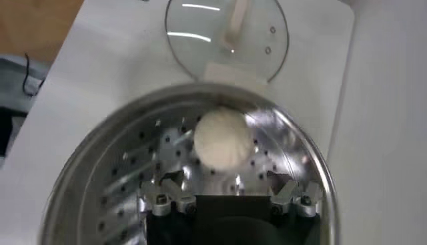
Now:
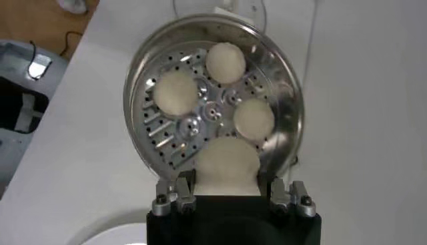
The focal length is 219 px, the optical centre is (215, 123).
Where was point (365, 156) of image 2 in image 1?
out of view
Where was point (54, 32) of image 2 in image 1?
[57, 39]
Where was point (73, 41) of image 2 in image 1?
hidden
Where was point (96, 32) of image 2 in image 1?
[66, 71]
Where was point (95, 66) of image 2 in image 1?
[64, 117]
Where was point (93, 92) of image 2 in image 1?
[60, 152]
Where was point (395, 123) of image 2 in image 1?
out of view
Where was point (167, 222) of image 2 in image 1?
on the gripper
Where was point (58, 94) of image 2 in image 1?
[15, 158]
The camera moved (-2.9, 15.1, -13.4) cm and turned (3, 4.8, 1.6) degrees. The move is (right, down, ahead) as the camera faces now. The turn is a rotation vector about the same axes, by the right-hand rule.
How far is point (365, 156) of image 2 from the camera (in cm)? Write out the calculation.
In image 1: out of view, so can't triangulate
Depth: about 40.5 cm
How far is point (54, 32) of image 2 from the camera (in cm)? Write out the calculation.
In image 1: (57, 39)
Lens distortion: small
Without the rotation = (57, 39) rotated by (-3, -4.8, -1.6) degrees = (28, 52)
Parallax in x = 28 - 54 = -26 px
Pixels from centre = 28 - 215 = -187 px
Depth = (focal length * move right - pixels from centre * move ahead) / parallax = (219 * (-2.9) - (-187) * (-13.4)) / (-26) = (-635.1 - 2505.8) / (-26) = -3140.9 / (-26) = 120.8 cm
